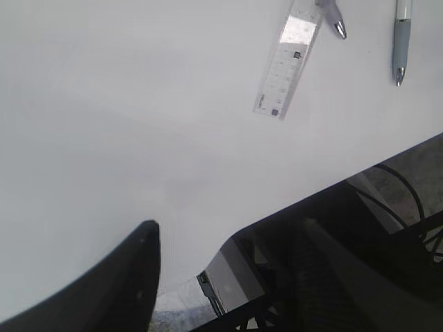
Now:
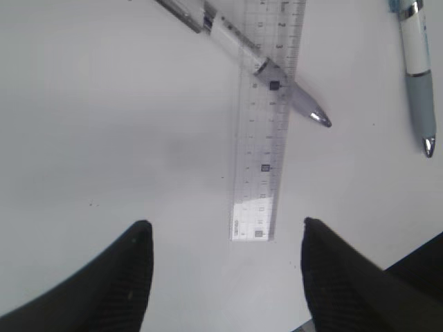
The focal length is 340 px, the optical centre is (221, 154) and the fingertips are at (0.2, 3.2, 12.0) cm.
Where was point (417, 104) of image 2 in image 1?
[399, 41]
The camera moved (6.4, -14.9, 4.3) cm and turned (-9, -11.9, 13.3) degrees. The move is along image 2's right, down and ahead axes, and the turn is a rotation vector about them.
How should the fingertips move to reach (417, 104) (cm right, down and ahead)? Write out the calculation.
In image 1: (399, 41)
Lens distortion: small
Corrected for the turn = (399, 41) rotated by (9, 11.9, -13.3) degrees = (475, -102)
Shift in y = -102 - 104 = -206 px
Pixels from centre = -102 - 154 = -256 px
Depth = (focal length * move down - pixels from centre * move ahead) / shift = (340 * (-14.9) - (-256) * 4.3) / (-206) = (-5066 - (-1100.8)) / (-206) = -3965.2 / (-206) = 19.2 cm
Right of the camera = (x - centre x) * depth / focal length = (417 - 221) * 19.2 / 340 = 11.1 cm
Down from the camera = (y - centre y) * depth / focal length = (104 - 154) * 19.2 / 340 = -2.8 cm
Offset = (right, down, depth) - fingertips = (11.1, -2.8, 19.2) - (0.2, 3.2, 12.0) = (10.9, -6.0, 7.2) cm
If I closed now, would that point be between the fingertips? no
